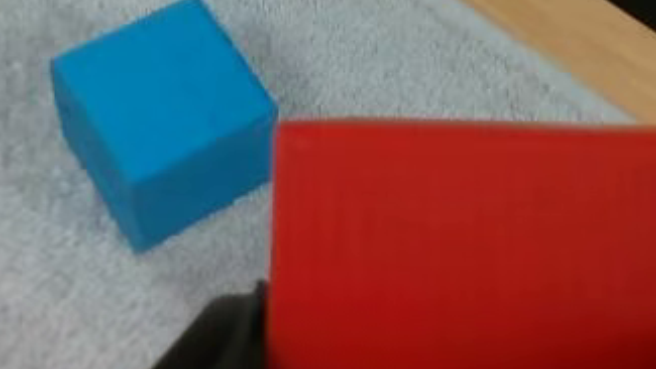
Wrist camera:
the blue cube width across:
0.05 m.
